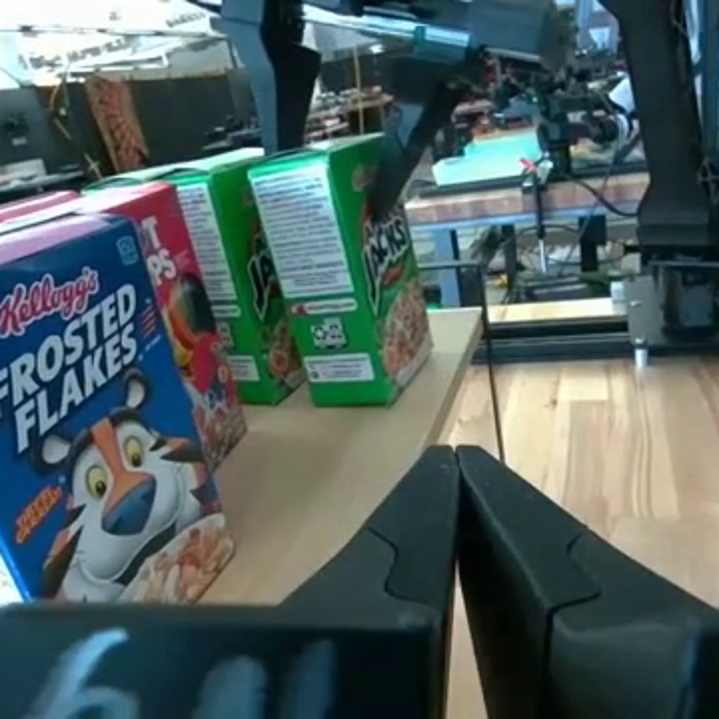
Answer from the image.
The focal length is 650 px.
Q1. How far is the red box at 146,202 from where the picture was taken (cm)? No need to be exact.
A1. 25 cm

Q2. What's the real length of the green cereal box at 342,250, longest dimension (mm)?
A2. 122 mm

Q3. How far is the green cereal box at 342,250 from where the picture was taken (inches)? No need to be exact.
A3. 11 in

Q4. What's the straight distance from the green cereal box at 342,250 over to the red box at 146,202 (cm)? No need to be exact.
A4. 8 cm

